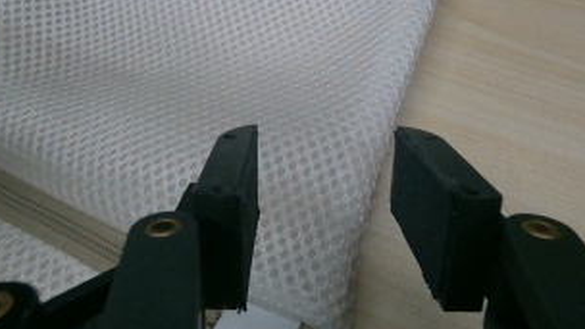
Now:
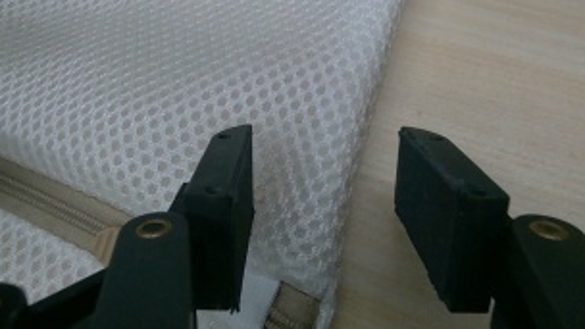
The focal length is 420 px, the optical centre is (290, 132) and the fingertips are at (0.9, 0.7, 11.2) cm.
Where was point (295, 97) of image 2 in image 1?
[316, 161]
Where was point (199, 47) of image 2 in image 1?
[233, 112]
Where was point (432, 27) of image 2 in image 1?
[432, 105]
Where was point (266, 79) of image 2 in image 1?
[292, 143]
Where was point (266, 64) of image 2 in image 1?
[292, 129]
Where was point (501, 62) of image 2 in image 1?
[491, 139]
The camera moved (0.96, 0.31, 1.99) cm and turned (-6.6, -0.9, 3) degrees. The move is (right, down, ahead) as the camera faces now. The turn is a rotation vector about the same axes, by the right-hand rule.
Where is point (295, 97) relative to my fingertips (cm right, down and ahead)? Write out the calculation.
Same point in image 1: (316, 161)
Lens distortion: small
With the camera's turn undone = (316, 161) rotated by (6.6, 0.9, -3) degrees = (323, 111)
Disparity in x = 323 - 295 = 28 px
Pixels from centre = 323 - 290 = 33 px
Depth = (focal length · move right - pixels from centre · move ahead) / disparity = (420 · 0.96 - 33 · 1.99) / 28 = (403.2 - 65.67) / 28 = 337.53 / 28 = 12.1 cm
Right of the camera = (x - centre x) · depth / focal length = (295 - 290) · 12.1 / 420 = 0.1 cm
Down from the camera = (y - centre y) · depth / focal length = (97 - 132) · 12.1 / 420 = -1.0 cm
Offset = (right, down, depth) - fingertips = (0.1, -1.0, 12.1) - (0.9, 0.7, 11.2) = (-0.8, -1.7, 0.9) cm
Would closing now pinch that exact spot? maybe
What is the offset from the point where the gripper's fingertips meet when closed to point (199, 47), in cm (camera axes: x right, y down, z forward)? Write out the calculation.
Same point in image 1: (233, 112)
Lens distortion: small
With the camera's turn undone = (233, 112) rotated by (6.6, 0.9, -3) degrees = (237, 66)
Disparity in x = 237 - 199 = 38 px
Pixels from centre = 237 - 290 = -53 px
Depth = (focal length · move right - pixels from centre · move ahead) / disparity = (420 · 0.96 - (-53) · 1.99) / 38 = (403.2 - (-105.47)) / 38 = 508.67 / 38 = 13.4 cm
Right of the camera = (x - centre x) · depth / focal length = (199 - 290) · 13.4 / 420 = -2.9 cm
Down from the camera = (y - centre y) · depth / focal length = (47 - 132) · 13.4 / 420 = -2.7 cm
Offset = (right, down, depth) - fingertips = (-2.9, -2.7, 13.4) - (0.9, 0.7, 11.2) = (-3.8, -3.4, 2.2) cm
Would closing now pinch that exact spot? no
